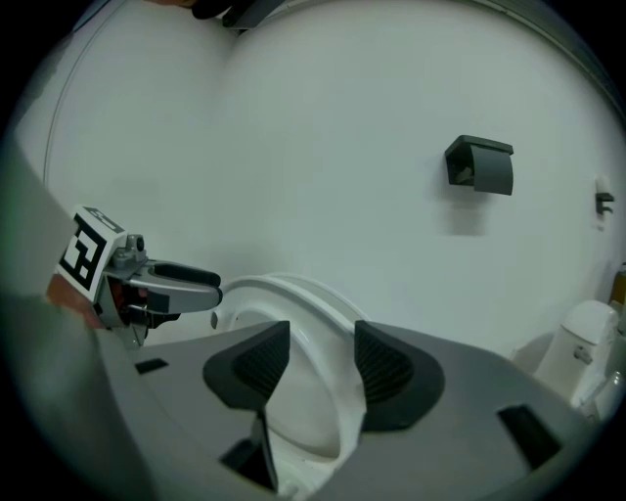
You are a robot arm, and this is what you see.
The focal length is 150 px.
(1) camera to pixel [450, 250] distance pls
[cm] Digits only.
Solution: 33.2
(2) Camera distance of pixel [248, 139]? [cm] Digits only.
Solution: 49.9
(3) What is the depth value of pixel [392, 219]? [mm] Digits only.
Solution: 380
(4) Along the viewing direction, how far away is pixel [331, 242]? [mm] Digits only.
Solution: 451
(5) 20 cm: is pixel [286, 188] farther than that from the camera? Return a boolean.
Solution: True
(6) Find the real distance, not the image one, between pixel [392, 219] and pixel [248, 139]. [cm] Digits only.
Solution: 63.0
